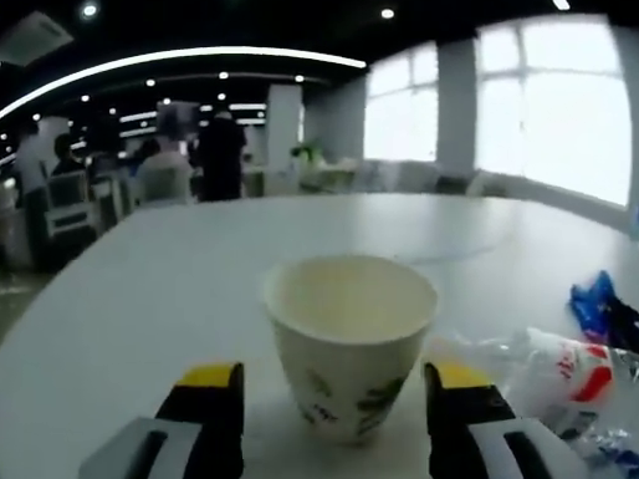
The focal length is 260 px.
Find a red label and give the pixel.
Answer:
[596,380]

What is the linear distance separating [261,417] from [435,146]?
3.39 metres

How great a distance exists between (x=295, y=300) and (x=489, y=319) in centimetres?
19.6

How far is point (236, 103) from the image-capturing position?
508.8 cm

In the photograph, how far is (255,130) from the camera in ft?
17.61

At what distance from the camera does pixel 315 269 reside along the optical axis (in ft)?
0.40

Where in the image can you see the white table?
(147,297)

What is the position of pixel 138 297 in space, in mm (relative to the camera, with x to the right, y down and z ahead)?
(-190, 58, 224)

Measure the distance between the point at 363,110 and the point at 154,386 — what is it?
486.3 cm

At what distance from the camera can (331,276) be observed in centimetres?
12.3

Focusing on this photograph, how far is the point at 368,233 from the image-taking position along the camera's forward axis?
0.46m

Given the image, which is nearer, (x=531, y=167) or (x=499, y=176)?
(x=531, y=167)

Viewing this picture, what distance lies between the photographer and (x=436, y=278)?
289 millimetres

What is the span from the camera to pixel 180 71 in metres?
3.61

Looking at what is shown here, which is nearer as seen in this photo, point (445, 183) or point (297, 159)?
point (445, 183)

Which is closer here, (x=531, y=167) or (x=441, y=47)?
(x=531, y=167)

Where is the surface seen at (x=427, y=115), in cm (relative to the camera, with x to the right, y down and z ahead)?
(138.6, -165.5, 299.7)

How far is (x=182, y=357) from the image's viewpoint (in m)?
0.15

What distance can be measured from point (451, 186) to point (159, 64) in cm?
483.0

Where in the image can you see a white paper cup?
[349, 341]
